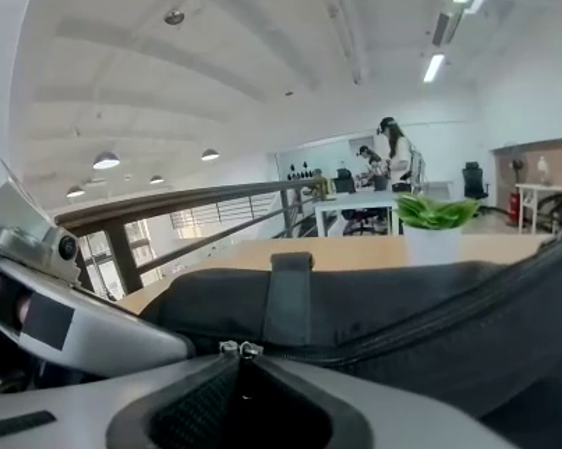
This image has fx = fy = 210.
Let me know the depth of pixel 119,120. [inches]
148.5
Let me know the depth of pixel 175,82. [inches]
143.5
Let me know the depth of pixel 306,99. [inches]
218.3
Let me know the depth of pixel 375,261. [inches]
18.6
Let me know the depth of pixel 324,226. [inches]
83.4
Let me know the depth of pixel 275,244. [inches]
30.0
